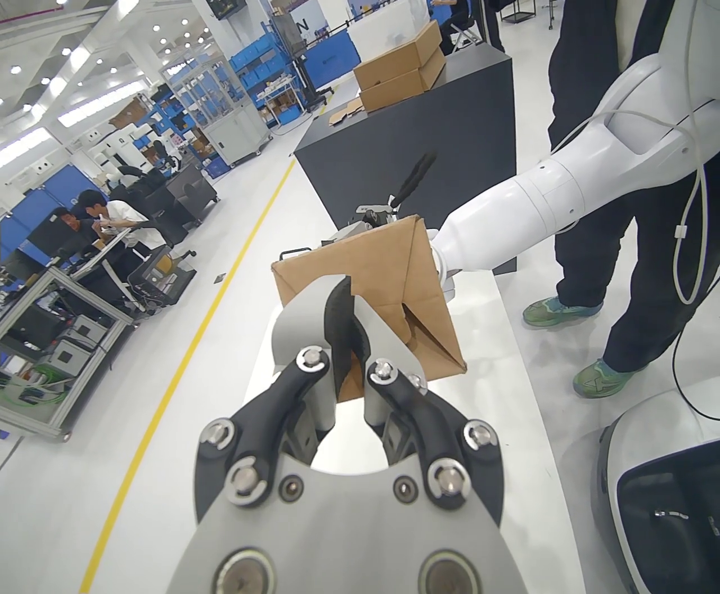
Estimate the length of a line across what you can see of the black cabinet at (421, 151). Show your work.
True size ≈ 72.2 cm
Opposite edges: (320, 199), (514, 108)
Size in the image = √((514 − 320)² + (199 − 108)²) = 214 px
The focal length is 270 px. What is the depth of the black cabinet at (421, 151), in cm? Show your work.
Depth = focal length × true size ÷ size in the image = 270 × 72.2 ÷ 214 = 91.1 cm
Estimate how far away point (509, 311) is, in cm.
120.6
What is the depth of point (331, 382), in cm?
8.9
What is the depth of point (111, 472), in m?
1.581
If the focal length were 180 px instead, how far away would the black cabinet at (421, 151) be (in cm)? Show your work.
Depth = focal length × true size ÷ size in the image = 180 × 72.2 ÷ 214 = 60.7 cm
